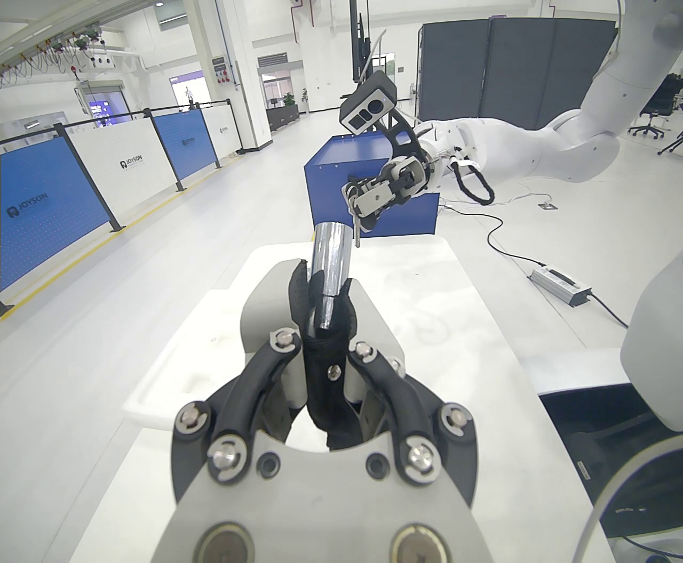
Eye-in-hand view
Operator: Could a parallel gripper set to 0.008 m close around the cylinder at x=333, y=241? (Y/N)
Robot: N
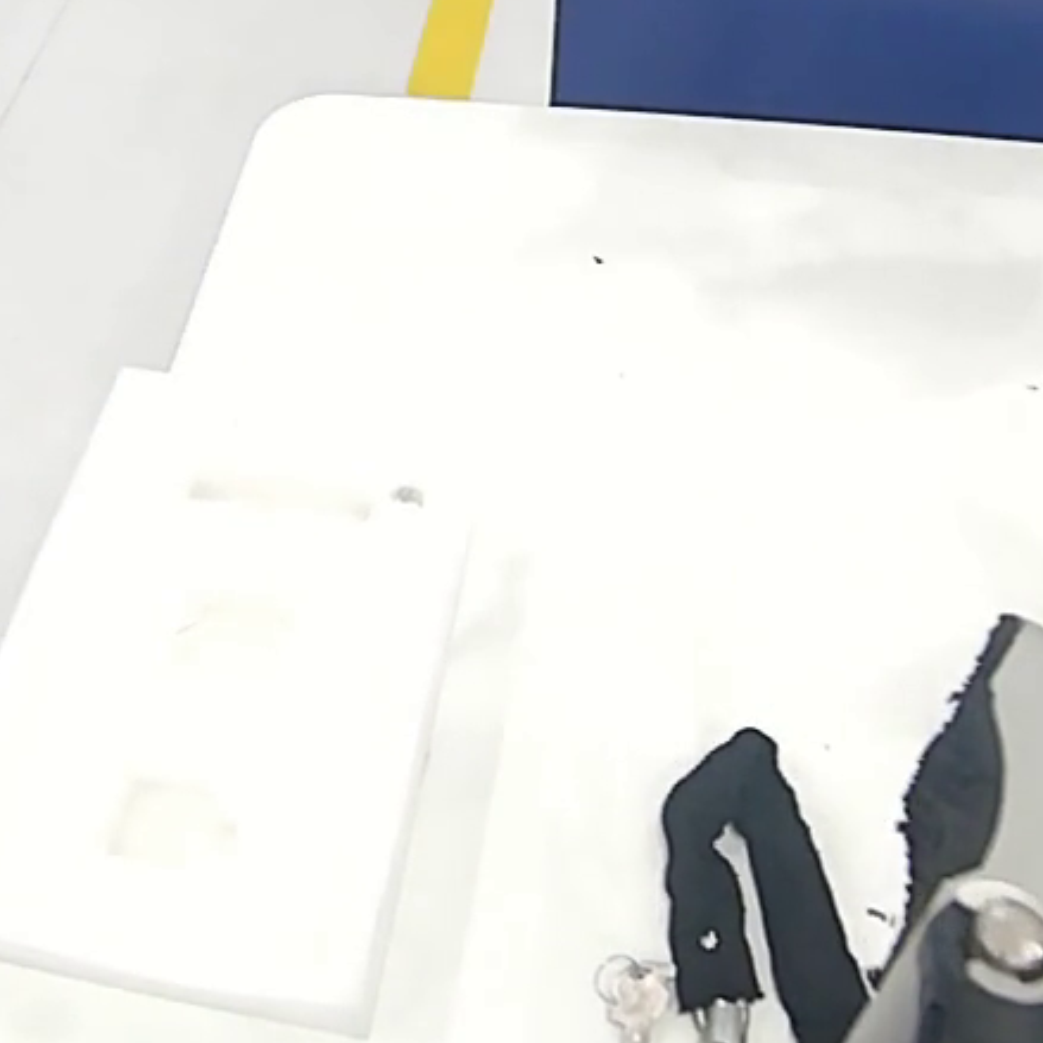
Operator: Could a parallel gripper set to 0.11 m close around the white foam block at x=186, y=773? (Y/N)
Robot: N
